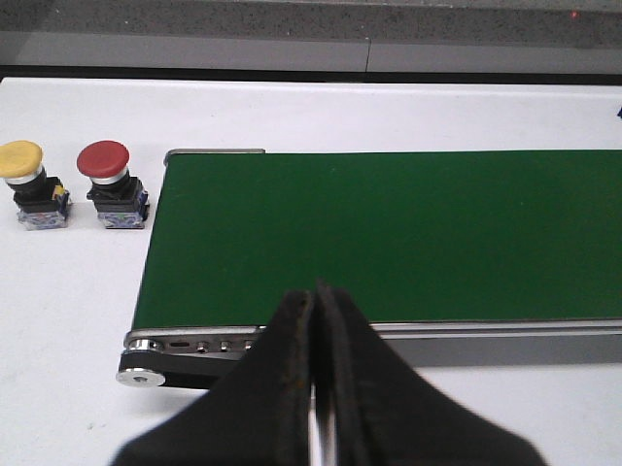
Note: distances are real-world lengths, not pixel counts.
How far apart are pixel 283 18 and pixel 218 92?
0.359 ft

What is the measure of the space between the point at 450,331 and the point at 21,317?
0.31 metres

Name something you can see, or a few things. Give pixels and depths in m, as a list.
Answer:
- red button (110, 184): 0.374 m

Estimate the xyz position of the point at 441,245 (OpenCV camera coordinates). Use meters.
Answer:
(0.090, 0.023, 0.331)

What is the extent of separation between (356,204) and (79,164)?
0.21 m

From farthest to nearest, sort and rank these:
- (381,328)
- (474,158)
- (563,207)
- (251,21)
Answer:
(251,21) > (474,158) > (563,207) > (381,328)

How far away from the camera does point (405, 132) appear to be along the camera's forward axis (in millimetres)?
506

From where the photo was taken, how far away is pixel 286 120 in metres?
0.51

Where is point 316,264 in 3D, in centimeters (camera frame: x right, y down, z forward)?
(0.3, 3.6, 31.8)

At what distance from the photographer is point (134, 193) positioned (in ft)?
1.30

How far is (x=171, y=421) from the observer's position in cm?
6.1

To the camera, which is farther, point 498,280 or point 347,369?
point 498,280

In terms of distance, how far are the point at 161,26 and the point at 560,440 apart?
506mm

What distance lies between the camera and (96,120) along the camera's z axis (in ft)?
1.65

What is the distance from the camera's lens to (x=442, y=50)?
53.4 cm

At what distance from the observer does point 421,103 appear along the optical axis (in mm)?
536

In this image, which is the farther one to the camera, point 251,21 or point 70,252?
point 251,21

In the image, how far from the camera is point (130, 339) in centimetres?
28.3
